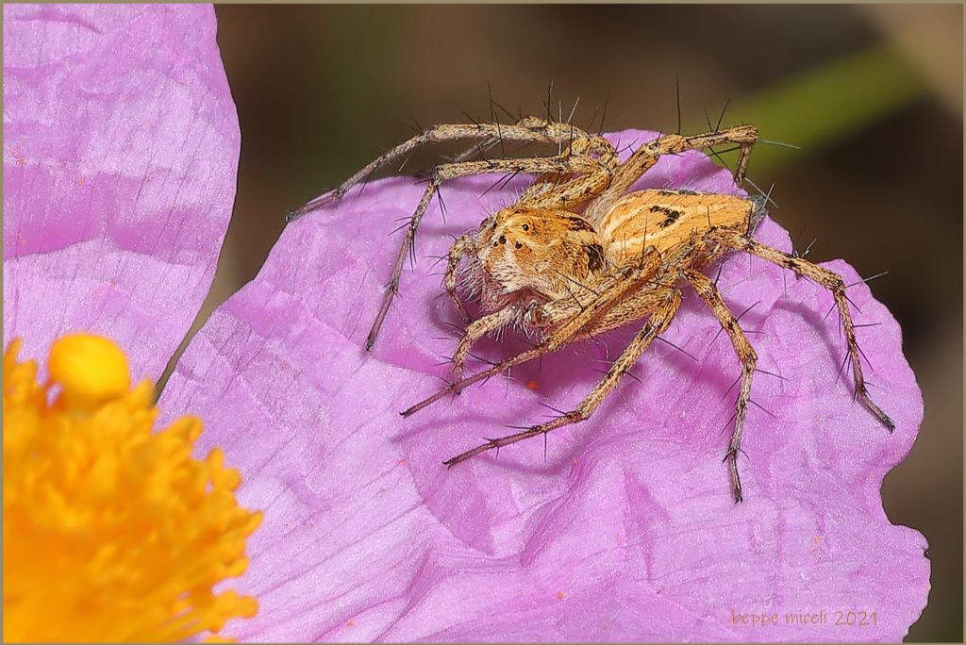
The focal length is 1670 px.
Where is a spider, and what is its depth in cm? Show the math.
Location: (593, 256)
Opposite edges: (298, 208), (844, 300)
Apparent size = √((844 - 298)² + (300 - 208)²) = 554 px
True size ≈ 1.4 cm
Distance from the camera = focal length · true size / apparent size = 1670 · 1.4 / 554 = 4.2 cm
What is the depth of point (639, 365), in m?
0.04
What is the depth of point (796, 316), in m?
0.04
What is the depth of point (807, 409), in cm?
3.9
